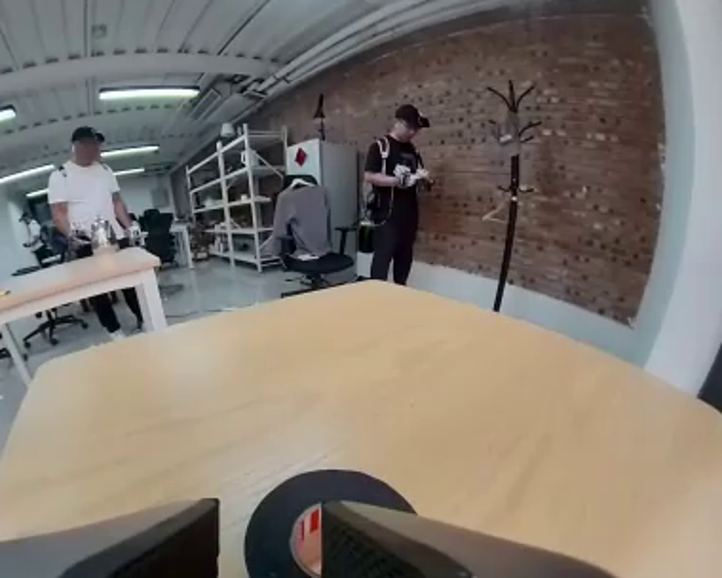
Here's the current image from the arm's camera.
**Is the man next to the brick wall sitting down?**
No, he's standing.

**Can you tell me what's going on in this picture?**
A gripper is positioned over a black ring-shaped roll on a pale wooden table, in a workshop-like room with people in caps, shelves, office chairs and a brick wall.

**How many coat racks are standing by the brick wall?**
One

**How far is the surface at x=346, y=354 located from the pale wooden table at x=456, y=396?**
0.113 m

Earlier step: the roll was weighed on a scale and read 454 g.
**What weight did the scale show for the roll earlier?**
454 g

